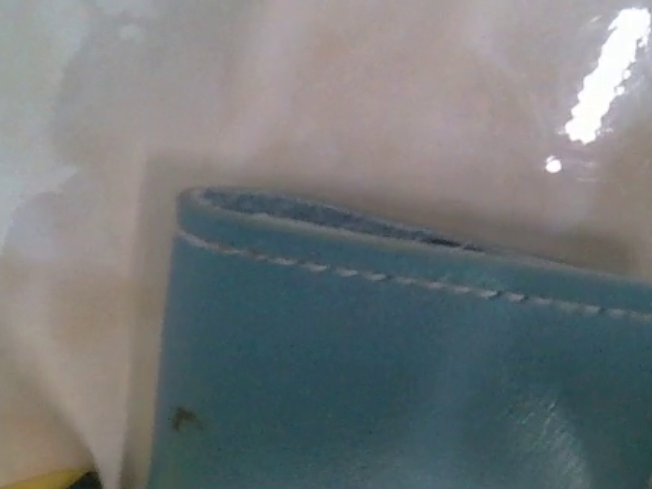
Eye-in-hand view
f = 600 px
What's the distance from my viewpoint to the blue wallet seen at (x=440, y=433)?
A: 24.5 centimetres
B: 47.0 centimetres
C: 12.8 centimetres
D: 6.6 centimetres
D
How far off is the point at (x=513, y=284) from whoever took this picture?
A: 3.5 centimetres
B: 6.1 centimetres
B
Does the point at (x=377, y=411) fall at a range of less than 4 centimetres from the camera?
A: Yes
B: No
B
How far is the point at (x=145, y=425) from me, looking through this camera?
A: 8.8 centimetres
B: 4.4 centimetres
A
